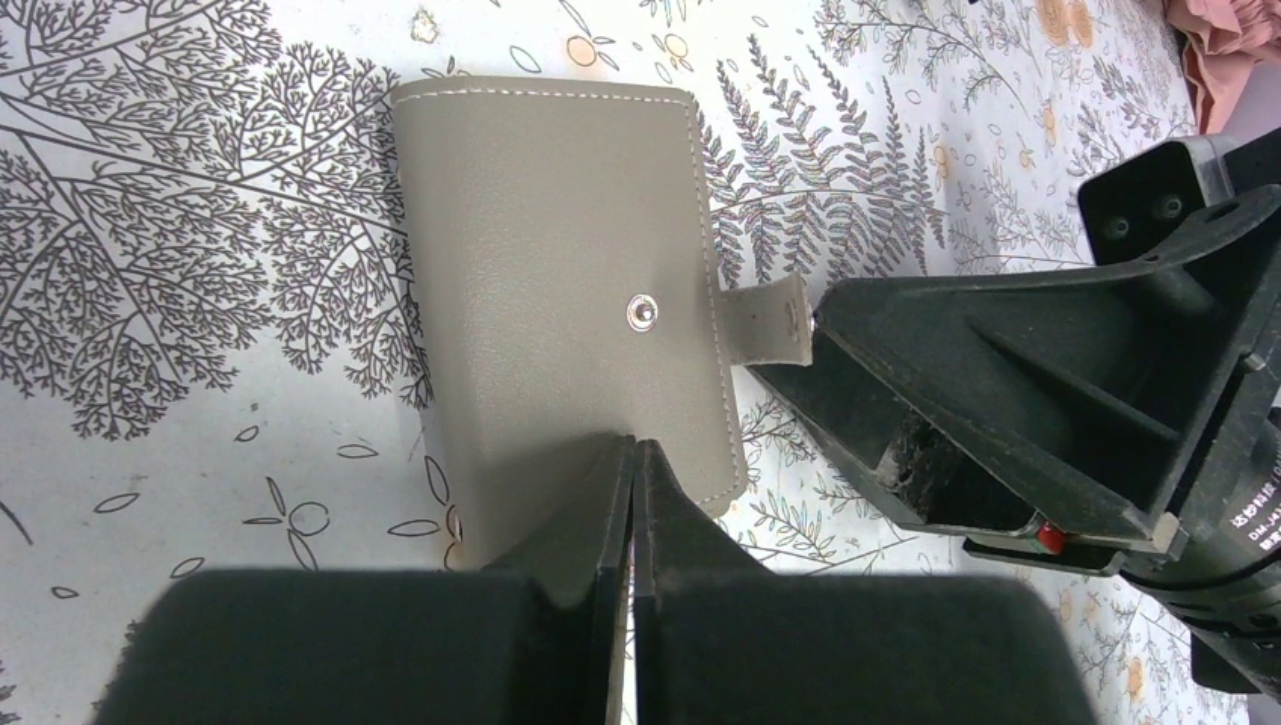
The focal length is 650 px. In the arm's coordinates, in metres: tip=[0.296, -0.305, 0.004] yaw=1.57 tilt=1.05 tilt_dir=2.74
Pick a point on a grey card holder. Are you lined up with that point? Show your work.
Grey card holder: pixel (589, 333)
Spot straight below the gripper: (600, 447)
Gap right in the picture ≈ -0.012 m
Gap up in the picture ≈ 0.026 m
Picture right, in the arm's axes = (cos(yaw), sin(yaw)) = (cos(1.57), sin(1.57)) = (0.001, 1.000)
Picture up, in the arm's axes = (-sin(yaw), cos(yaw)) = (-1.000, 0.001)
Move = gap right × picture right + gap up × picture up = -0.012 × (0.001, 1.000) + 0.026 × (-1.000, 0.001) = (-0.026, -0.012) m
Target = tip + move = (0.296, -0.305) + (-0.026, -0.012) = (0.270, -0.317) m
Length of the move = √((-0.026)² + (-0.012)²) = 0.029 m
Lined up (within 0.02 m)? 0.029 ≥ 0.02, so no
